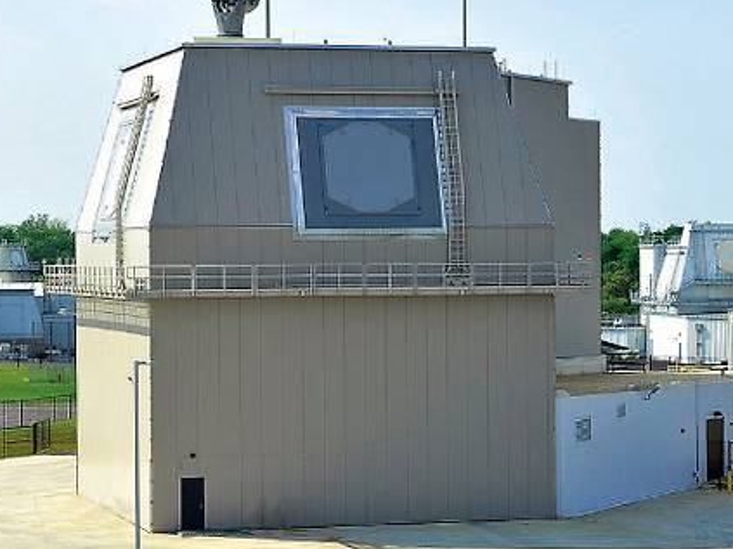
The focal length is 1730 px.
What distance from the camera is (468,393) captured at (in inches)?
2207

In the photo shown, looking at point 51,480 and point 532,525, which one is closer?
point 532,525

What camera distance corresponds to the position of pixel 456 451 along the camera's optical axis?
5594cm

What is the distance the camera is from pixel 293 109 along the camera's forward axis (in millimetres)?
55778

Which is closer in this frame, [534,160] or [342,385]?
[342,385]

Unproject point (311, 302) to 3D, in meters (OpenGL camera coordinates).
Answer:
(-1.75, -0.87, -54.50)

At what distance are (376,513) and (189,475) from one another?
6193mm

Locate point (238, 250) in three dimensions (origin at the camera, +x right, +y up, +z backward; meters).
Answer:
(-4.02, 0.76, -53.98)

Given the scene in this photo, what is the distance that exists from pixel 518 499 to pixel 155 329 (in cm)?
1318

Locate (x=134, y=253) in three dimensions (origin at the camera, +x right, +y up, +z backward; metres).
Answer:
(-7.42, 0.66, -54.96)

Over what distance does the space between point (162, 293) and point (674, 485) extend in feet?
71.0

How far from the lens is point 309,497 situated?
179ft

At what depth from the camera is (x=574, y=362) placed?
70.9 metres

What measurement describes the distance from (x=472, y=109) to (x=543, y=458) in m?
11.7

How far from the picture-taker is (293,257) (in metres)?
54.4

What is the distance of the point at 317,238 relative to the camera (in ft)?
179

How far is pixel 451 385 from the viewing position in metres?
55.9

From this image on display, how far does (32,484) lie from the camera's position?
6550cm

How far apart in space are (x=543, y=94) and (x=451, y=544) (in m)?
23.4

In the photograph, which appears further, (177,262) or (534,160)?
(534,160)

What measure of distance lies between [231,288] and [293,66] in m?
7.87
